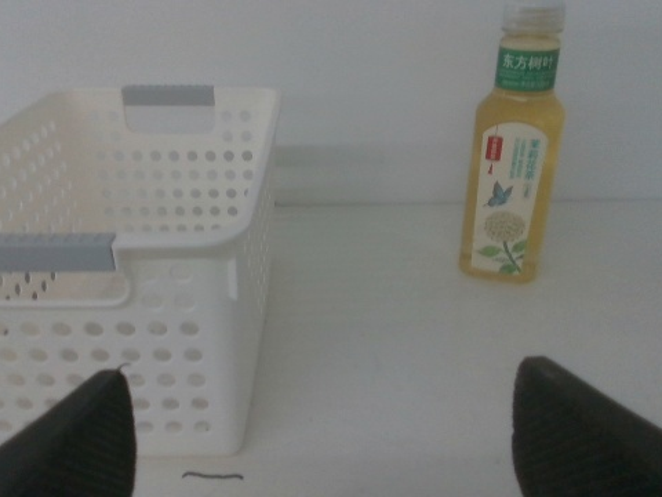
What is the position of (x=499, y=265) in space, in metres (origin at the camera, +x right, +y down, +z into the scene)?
(0.134, 0.014, 0.505)

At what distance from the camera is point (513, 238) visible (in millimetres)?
487

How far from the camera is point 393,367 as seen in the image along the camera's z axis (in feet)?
1.368

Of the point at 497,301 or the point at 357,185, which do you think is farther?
the point at 357,185

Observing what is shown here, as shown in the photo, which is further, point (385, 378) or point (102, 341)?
point (385, 378)

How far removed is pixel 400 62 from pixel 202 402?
382 millimetres

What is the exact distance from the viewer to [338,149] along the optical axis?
613 mm

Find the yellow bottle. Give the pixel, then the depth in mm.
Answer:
(513,152), 453 mm

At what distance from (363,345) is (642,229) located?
32.1cm

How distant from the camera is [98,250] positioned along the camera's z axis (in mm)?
251

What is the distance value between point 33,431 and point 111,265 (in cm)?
17.4

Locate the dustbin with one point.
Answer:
(69,276)

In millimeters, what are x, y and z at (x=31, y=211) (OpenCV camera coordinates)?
(-207, -25, 424)

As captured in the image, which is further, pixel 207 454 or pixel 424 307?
pixel 424 307

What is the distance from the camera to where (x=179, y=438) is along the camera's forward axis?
12.62 inches

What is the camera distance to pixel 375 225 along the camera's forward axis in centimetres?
61.3

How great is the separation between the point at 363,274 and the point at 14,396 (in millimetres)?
293

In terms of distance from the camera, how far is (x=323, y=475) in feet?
1.101

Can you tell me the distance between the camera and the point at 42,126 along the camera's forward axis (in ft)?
1.444
